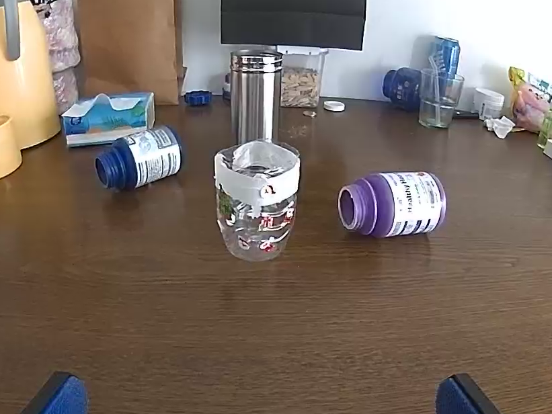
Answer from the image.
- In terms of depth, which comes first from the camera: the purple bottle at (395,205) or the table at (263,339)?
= table
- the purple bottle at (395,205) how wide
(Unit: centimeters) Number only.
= 6.2
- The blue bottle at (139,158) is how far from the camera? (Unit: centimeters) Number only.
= 43.8
